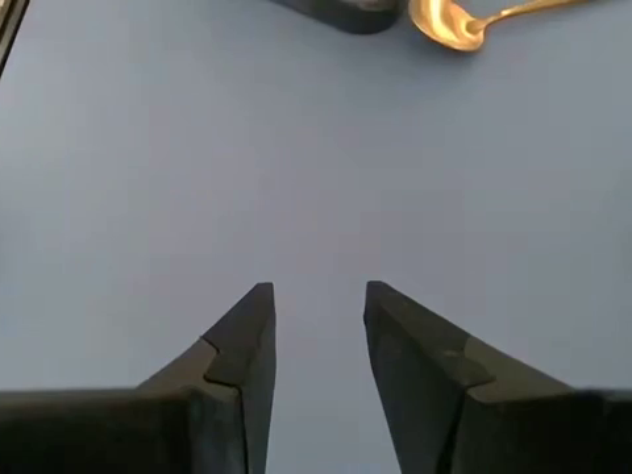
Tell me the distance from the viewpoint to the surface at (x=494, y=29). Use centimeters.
I'd estimate 28.6 centimeters.

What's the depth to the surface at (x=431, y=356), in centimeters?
I'd say 7.0 centimeters.

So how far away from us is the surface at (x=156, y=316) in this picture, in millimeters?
Somewhere near 217 millimeters.

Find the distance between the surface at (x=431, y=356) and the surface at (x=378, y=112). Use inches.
Around 8.5 inches.

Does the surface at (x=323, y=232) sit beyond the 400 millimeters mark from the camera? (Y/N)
N

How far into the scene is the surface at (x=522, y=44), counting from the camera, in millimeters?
Close to 280 millimeters.

